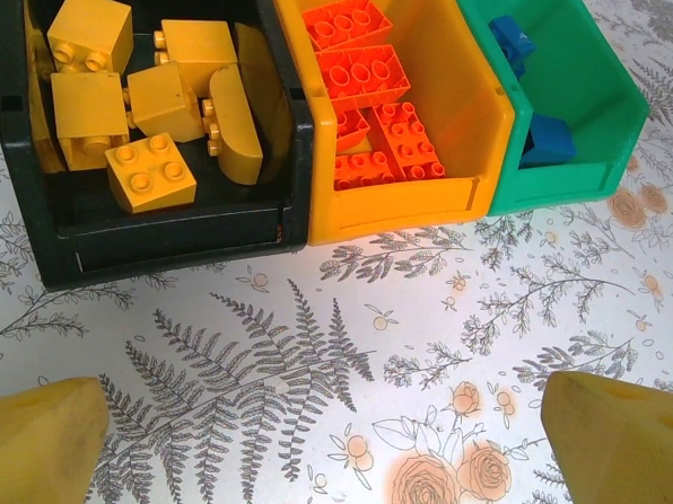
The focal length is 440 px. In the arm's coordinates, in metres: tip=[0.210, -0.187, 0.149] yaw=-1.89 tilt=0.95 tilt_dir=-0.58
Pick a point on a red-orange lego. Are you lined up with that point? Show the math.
Red-orange lego: at (348, 24)
Spot straight below the gripper: (230, 424)
Gap right in the picture ~ 0.051 m
Gap up in the picture ~ 0.234 m
Picture right, in the arm's axes = (cos(yaw), sin(yaw)) = (cos(-1.89), sin(-1.89)) = (-0.314, -0.949)
Picture up, in the arm's axes = (-sin(yaw), cos(yaw)) = (0.949, -0.314)
Move = gap right * picture right + gap up * picture up = 0.051 * (-0.314, -0.949) + 0.234 * (0.949, -0.314) = (0.206, -0.122) m
Goal = tip + move = (0.210, -0.187) + (0.206, -0.122) = (0.416, -0.309) m
Length of the move = sqrt(0.206**2 + (-0.122)**2) = 0.239 m
Lined up (within 0.02 m)? 0.239 >= 0.02, so no
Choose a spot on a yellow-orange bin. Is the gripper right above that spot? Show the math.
Yellow-orange bin: at (459, 97)
Spot straight below the gripper: (230, 424)
Gap right in the picture ~ 0.116 m
Gap up in the picture ~ 0.181 m
Picture right, in the arm's axes = (cos(yaw), sin(yaw)) = (cos(-1.89), sin(-1.89)) = (-0.314, -0.949)
Picture up, in the arm's axes = (-sin(yaw), cos(yaw)) = (0.949, -0.314)
Move = gap right * picture right + gap up * picture up = 0.116 * (-0.314, -0.949) + 0.181 * (0.949, -0.314) = (0.135, -0.167) m
Goal = tip + move = (0.210, -0.187) + (0.135, -0.167) = (0.345, -0.354) m
Length of the move = sqrt(0.135**2 + (-0.167)**2) = 0.215 m
Lined up (within 0.02 m)? 0.215 >= 0.02, so no
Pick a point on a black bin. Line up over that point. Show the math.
Black bin: at (87, 241)
Spot straight below the gripper: (230, 424)
Gap right in the picture ~ -0.071 m
Gap up in the picture ~ 0.068 m
Picture right, in the arm's axes = (cos(yaw), sin(yaw)) = (cos(-1.89), sin(-1.89)) = (-0.314, -0.949)
Picture up, in the arm's axes = (-sin(yaw), cos(yaw)) = (0.949, -0.314)
Move = gap right * picture right + gap up * picture up = -0.071 * (-0.314, -0.949) + 0.068 * (0.949, -0.314) = (0.087, 0.046) m
Goal = tip + move = (0.210, -0.187) + (0.087, 0.046) = (0.297, -0.141) m
Length of the move = sqrt(0.087**2 + 0.046**2) = 0.098 m
Lined up already (within 0.02 m)? 0.098 >= 0.02, so no
